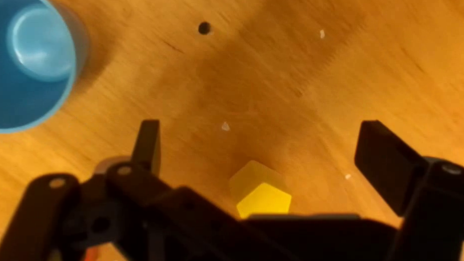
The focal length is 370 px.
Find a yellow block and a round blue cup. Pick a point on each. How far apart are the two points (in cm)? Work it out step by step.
Yellow block: pixel (260, 196), depth ≈ 26.8 cm
Round blue cup: pixel (0, 42), depth ≈ 24.7 cm
Difference in the image plane ≈ 20.9 cm
Depth difference = 26.8 − 24.7 = 2.1 cm
Distance = √(difference in the image plane² + depth difference²) = √(20.9² + 2.1²) = 21.0 cm
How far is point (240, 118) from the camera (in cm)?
29.0
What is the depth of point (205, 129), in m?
0.290
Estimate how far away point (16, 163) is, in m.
0.289
